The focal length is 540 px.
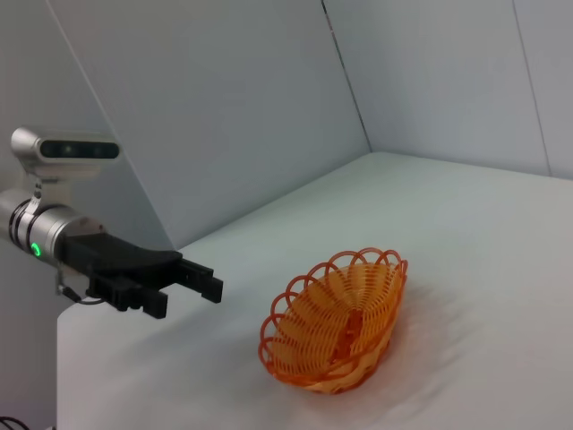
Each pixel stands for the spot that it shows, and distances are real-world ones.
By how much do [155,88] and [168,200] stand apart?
0.179 metres

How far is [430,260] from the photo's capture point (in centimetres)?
56.5

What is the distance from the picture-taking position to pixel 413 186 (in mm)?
766

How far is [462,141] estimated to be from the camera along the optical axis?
2.482ft

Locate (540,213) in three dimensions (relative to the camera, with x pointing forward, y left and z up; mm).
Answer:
(568, -258, 3)

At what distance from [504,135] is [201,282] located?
421 mm

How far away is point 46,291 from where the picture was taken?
1175 millimetres

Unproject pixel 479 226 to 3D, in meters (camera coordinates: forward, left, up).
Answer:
(0.592, -0.203, -0.011)

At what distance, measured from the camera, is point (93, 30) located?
0.797 metres

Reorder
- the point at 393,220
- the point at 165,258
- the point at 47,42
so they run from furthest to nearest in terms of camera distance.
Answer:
1. the point at 47,42
2. the point at 393,220
3. the point at 165,258

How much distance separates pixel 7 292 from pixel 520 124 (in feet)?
3.397

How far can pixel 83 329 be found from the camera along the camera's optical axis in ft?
2.441

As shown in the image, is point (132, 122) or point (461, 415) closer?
point (461, 415)

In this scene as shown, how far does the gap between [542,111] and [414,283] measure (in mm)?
250

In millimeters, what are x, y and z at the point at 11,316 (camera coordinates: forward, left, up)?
(1160, 596, -213)

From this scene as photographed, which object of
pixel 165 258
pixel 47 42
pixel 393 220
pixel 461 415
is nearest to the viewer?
pixel 461 415

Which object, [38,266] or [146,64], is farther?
[38,266]

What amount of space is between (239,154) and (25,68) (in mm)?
482

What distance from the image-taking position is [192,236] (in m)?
0.920

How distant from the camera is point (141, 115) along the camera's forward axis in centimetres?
84.8

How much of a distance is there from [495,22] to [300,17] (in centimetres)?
38.2

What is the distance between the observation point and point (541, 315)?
0.427 m

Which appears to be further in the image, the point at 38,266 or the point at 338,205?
the point at 38,266
